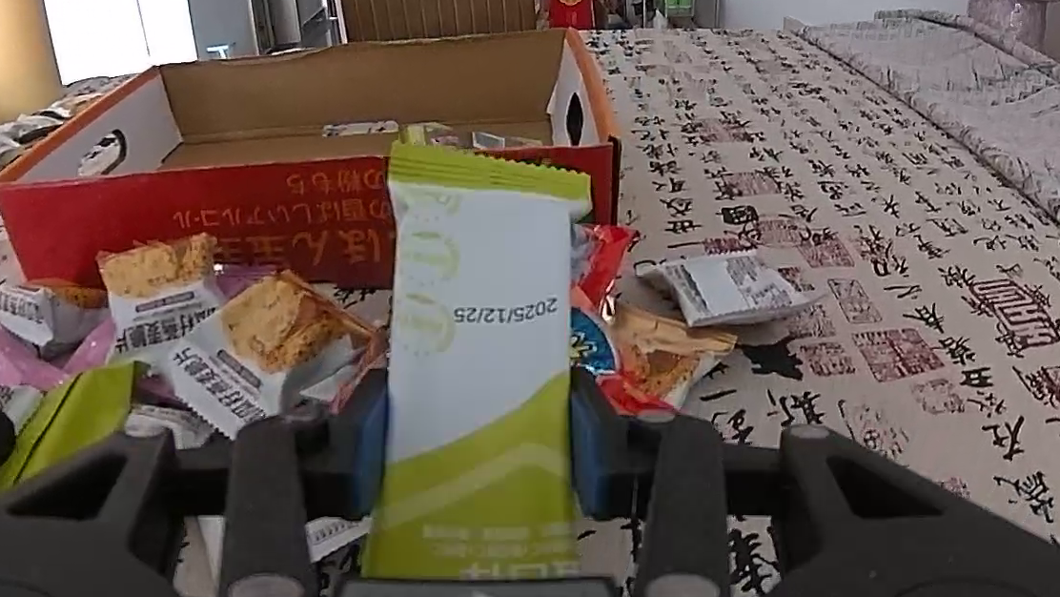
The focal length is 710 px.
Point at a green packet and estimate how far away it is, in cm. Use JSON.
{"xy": [480, 341], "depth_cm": 13.3}
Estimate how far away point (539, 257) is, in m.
0.146
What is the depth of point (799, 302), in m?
0.278
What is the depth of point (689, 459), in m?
0.082
